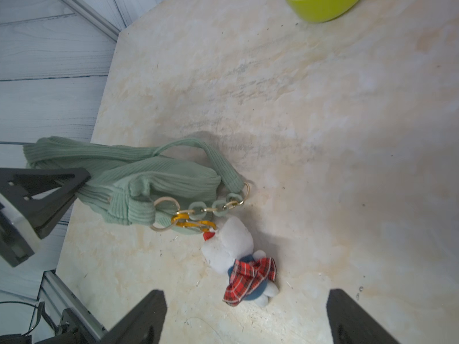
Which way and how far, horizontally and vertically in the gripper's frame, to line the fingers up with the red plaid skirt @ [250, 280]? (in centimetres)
0.3 right; 7.2 down
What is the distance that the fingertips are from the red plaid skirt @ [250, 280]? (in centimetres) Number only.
9.7
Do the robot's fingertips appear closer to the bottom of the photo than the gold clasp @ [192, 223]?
yes
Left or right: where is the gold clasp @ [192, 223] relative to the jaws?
left
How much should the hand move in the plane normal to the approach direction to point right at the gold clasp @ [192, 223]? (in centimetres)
6.2 left; 4.7 down
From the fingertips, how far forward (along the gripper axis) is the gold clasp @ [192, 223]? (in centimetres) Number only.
11.3
